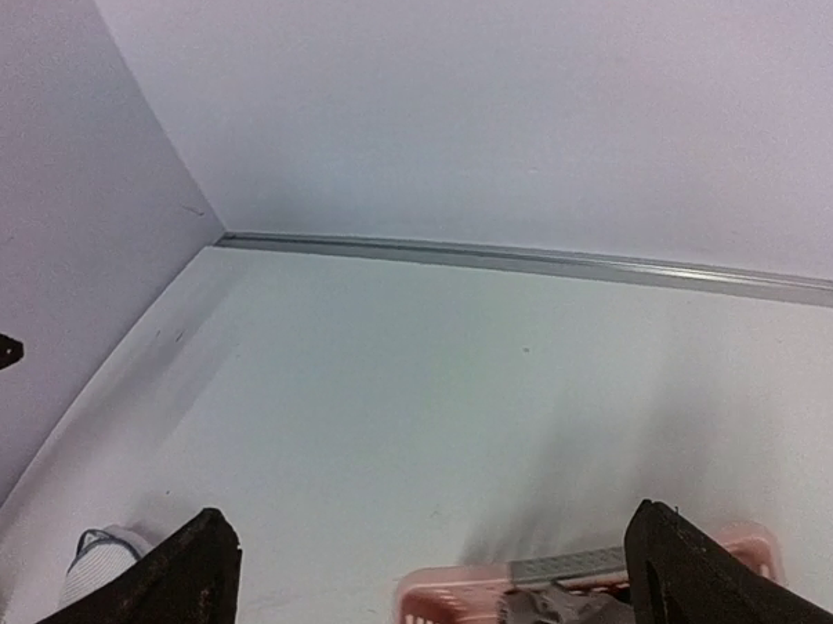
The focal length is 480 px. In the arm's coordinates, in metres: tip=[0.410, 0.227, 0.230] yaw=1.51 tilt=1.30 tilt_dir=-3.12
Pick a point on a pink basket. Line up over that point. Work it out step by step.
Pink basket: pixel (446, 597)
Spot straight below the gripper: below the image
Error right in the image ≈ -0.047 m
Error up in the image ≈ 0.026 m
Image right, in the arm's axes = (cos(yaw), sin(yaw)) = (cos(1.51), sin(1.51)) = (0.061, 0.998)
Image up, in the arm's axes = (-sin(yaw), cos(yaw)) = (-0.998, 0.061)
Move = error right × image right + error up × image up = -0.047 × (0.061, 0.998) + 0.026 × (-0.998, 0.061) = (-0.029, -0.045) m
Target = tip + move = (0.410, 0.227) + (-0.029, -0.045) = (0.381, 0.182) m
Length of the move = √((-0.029)² + (-0.045)²) = 0.054 m
Lined up before the move (within 0.02 m)? 0.054 ≥ 0.02, so no
